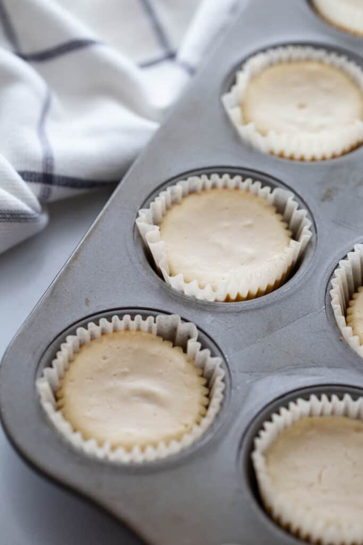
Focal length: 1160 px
What's the depth of the surface at <124, 122> in this frame? (Unit: centimeters)
53.4 centimetres.
Depth to the white paper liner @ <146, 325>, please. (Unit: centimeters)
44.4 centimetres.
What's the depth of the surface at <251, 164> in this frame? (Unit: centimeters)
49.5 centimetres.
Depth reading at the surface at <223, 93>? (Unit: centimeters)
52.5 centimetres.
What is the depth value of the surface at <120, 253>? (Unit: centimeters)
45.8 centimetres.
